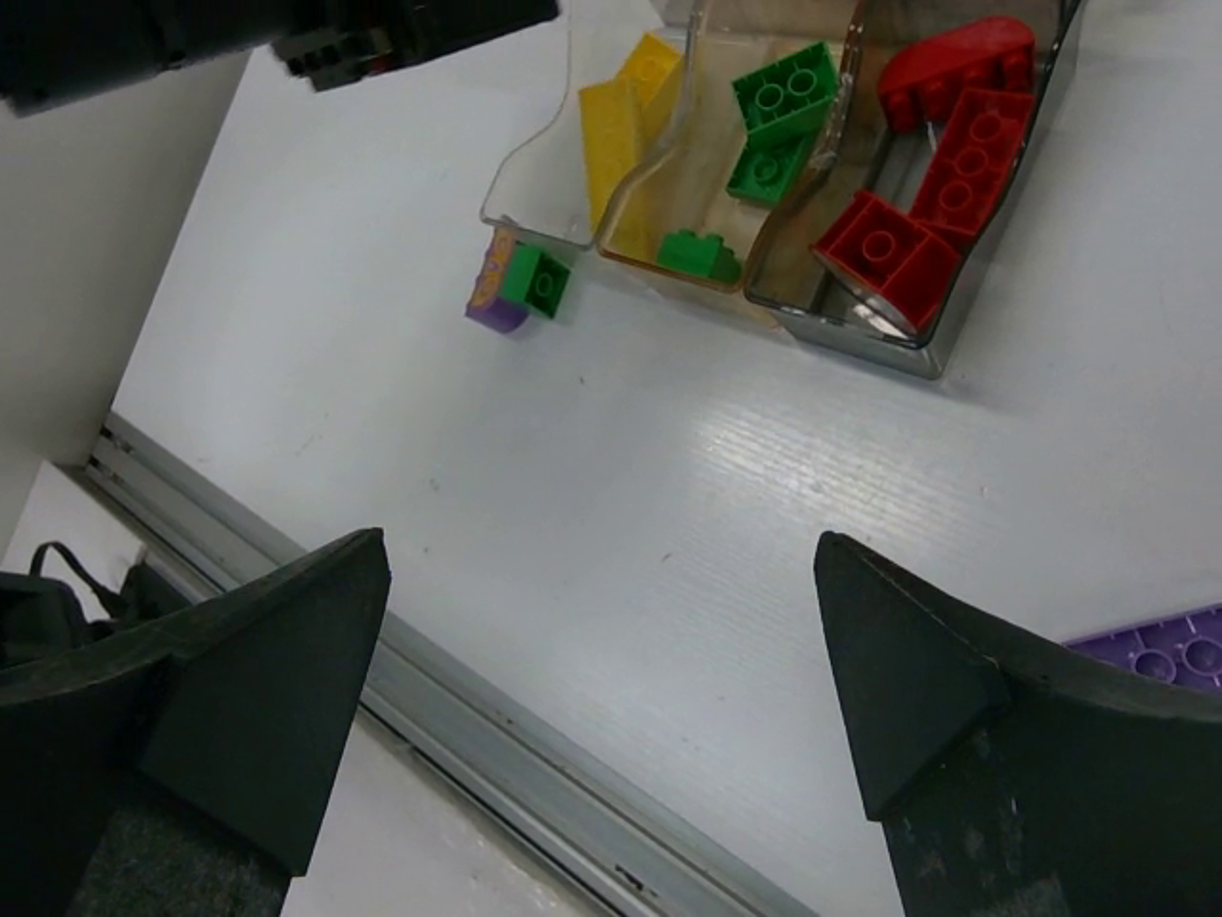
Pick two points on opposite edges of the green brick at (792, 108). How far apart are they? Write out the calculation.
True span ≈ 3.8 cm
Endpoints: (777, 61), (801, 135)
Apparent span = √((801 − 777)² + (135 − 61)²) = 78 px
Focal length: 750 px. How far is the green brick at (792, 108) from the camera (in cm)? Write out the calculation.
Distance = focal length × true span ÷ apparent span = 750 × 3.8 ÷ 78 = 36.5 cm
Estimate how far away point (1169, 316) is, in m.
0.295
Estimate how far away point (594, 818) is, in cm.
37.8
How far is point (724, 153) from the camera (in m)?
0.399
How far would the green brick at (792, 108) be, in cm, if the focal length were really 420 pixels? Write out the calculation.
Distance = focal length × true span ÷ apparent span = 420 × 3.8 ÷ 78 = 20.5 cm
